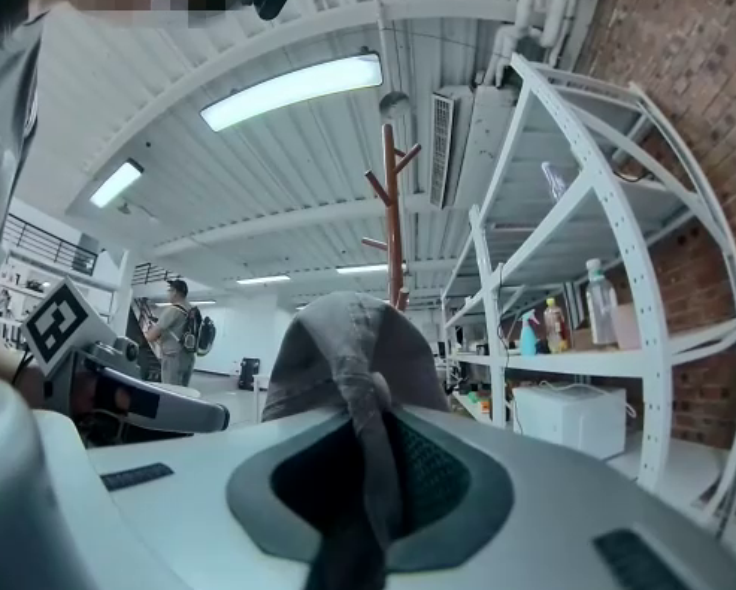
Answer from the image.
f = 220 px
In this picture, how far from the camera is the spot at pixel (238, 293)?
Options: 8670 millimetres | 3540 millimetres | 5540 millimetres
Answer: 5540 millimetres
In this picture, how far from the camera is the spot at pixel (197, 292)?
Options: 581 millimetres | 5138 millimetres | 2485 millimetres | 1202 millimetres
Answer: 5138 millimetres
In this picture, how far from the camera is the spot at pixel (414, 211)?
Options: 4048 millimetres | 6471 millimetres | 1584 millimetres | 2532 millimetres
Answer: 2532 millimetres
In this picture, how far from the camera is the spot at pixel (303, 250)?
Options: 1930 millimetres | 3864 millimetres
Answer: 3864 millimetres
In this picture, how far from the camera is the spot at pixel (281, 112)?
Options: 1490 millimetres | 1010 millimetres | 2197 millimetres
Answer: 1490 millimetres
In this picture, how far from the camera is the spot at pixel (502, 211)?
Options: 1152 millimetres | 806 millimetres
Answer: 1152 millimetres
